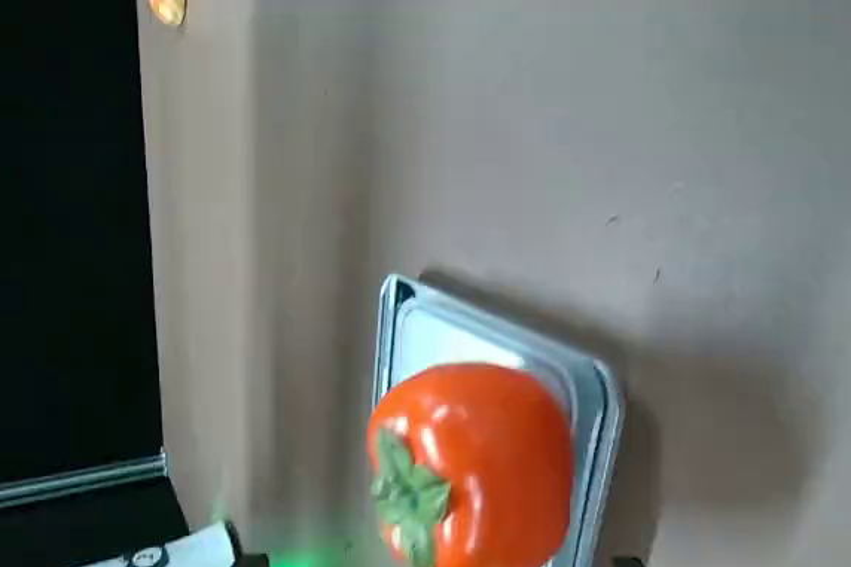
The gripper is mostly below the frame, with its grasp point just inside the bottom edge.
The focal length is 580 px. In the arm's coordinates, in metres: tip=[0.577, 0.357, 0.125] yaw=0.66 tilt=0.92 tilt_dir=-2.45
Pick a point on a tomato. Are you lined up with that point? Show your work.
Tomato: at (473, 476)
Where the gripper would land if lowered straight down: (698, 469)
Error right in the image ≈ -0.023 m
Error up in the image ≈ 0.011 m
Image right, in the arm's axes = (cos(yaw), sin(yaw)) = (cos(0.66), sin(0.66)) = (0.790, 0.613)
Image up, in the arm's axes = (-sin(yaw), cos(yaw)) = (-0.613, 0.790)
Move = error right * image right + error up * image up = -0.023 * (0.790, 0.613) + 0.011 * (-0.613, 0.790) = (-0.025, -0.005) m
Target = tip + move = (0.577, 0.357) + (-0.025, -0.005) = (0.552, 0.352) m
Distance to move = sqrt((-0.025)^2 + (-0.005)^2) = 0.025 m
Lined up (within 0.02 m)? 0.025 >= 0.02, so no
